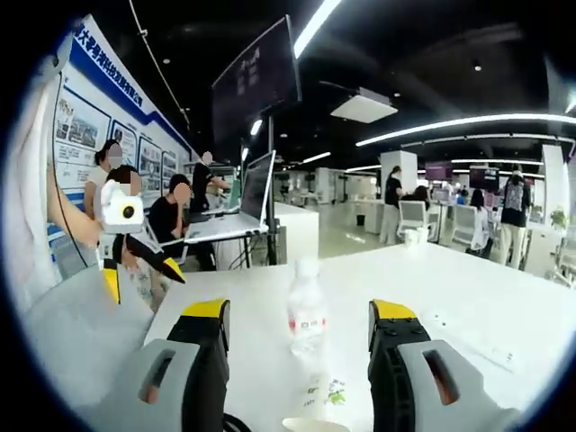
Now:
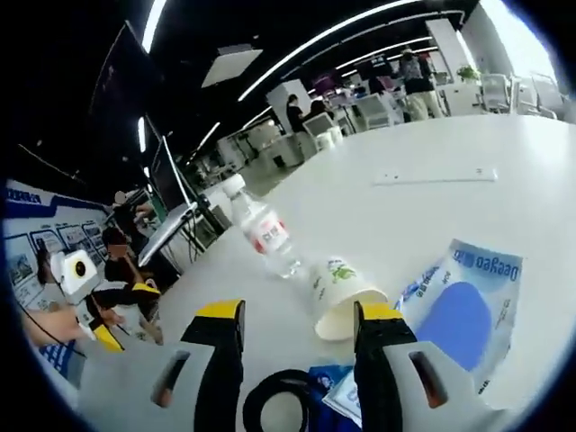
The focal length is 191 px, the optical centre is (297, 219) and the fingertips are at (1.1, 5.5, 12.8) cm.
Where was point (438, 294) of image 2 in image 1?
out of view
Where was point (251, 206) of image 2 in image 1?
[309, 294]
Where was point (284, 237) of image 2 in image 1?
[318, 332]
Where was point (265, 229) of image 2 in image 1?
[308, 319]
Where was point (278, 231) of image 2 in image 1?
[316, 326]
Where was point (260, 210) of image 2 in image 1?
[315, 303]
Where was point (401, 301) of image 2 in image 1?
out of view
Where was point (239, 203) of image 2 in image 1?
[301, 284]
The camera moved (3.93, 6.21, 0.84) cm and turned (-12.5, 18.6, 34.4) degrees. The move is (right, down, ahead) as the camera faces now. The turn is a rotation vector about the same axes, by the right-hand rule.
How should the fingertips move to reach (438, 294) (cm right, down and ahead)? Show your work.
In image 1: out of view, so can't triangulate
Depth ≈ 13.5 cm
Right of the camera ≈ 13.5 cm
Down from the camera ≈ 7.3 cm
From the fingertips = (right, down, depth) - fingertips = (13.5, 7.3, 13.5) - (1.1, 5.5, 12.8) = (12.4, 1.8, 0.7) cm
Would the fingertips close on that exact spot? no
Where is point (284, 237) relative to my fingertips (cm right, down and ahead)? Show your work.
In image 1: (318, 332)
Lens distortion: too large to triangulate
Depth ≈ 27.1 cm
Right of the camera = (x - centre x) × depth / focal length = (284 - 297) × 27.1 / 191 = -1.8 cm
Down from the camera = (y - centre y) × depth / focal length = (237 - 219) × 27.1 / 191 = 2.6 cm
From the fingertips = (right, down, depth) - fingertips = (-1.8, 2.6, 27.1) - (1.1, 5.5, 12.8) = (-2.9, -2.9, 14.3) cm
Would the fingertips close on that exact spot? no
